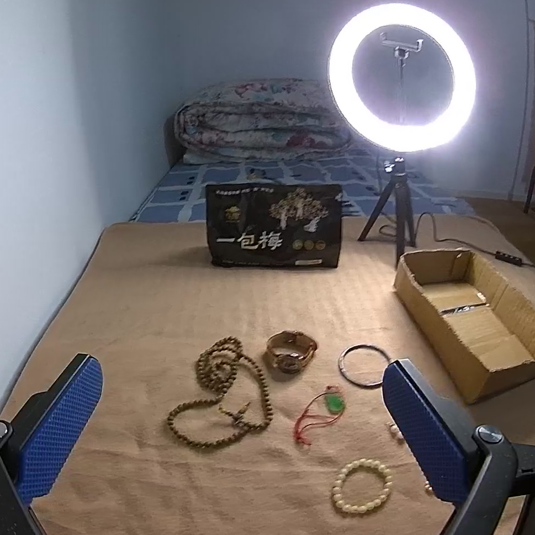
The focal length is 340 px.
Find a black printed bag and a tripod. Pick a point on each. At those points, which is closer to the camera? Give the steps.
Black printed bag: at (275, 233), depth ≈ 58.8 cm
Tripod: at (400, 80), depth ≈ 46.7 cm
Comparison: 46.7 < 58.8
Closer to the camera: tripod
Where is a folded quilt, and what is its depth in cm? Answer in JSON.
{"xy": [264, 125], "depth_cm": 125.0}
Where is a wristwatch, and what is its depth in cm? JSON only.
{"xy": [290, 351], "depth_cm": 42.9}
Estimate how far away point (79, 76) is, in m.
0.573
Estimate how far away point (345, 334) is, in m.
0.450
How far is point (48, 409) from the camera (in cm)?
7.6
